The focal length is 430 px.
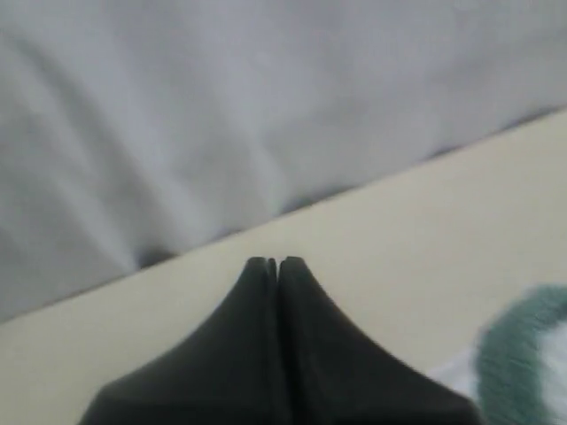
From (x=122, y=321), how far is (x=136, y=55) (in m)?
0.291

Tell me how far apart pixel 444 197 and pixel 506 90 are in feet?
0.543

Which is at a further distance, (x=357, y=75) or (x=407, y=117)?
(x=407, y=117)

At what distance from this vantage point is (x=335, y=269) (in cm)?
49.4

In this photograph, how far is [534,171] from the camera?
0.550 meters

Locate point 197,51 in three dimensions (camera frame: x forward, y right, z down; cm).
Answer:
(40.7, -7.9, -13.1)

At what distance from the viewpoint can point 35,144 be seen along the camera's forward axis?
0.409 m

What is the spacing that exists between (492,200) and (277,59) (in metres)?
0.307

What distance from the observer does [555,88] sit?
0.594 meters

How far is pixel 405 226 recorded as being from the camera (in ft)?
1.712

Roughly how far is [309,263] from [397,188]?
6.35 inches

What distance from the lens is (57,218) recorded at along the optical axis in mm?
463

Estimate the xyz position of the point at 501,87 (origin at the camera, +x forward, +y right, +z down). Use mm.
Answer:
(565, 282, -135)

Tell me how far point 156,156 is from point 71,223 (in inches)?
4.71

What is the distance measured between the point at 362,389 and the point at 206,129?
42.1cm

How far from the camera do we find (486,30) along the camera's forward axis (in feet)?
1.644

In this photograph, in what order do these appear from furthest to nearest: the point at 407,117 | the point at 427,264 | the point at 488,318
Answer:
the point at 407,117, the point at 427,264, the point at 488,318

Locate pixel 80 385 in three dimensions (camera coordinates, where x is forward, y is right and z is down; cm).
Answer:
(44.7, -20.4, 19.6)

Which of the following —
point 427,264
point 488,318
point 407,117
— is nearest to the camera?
point 488,318

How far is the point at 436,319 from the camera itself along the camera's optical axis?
430 millimetres

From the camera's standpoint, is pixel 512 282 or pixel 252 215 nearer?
pixel 512 282

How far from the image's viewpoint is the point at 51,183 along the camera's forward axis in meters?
0.438

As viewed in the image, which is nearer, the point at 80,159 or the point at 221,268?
the point at 80,159
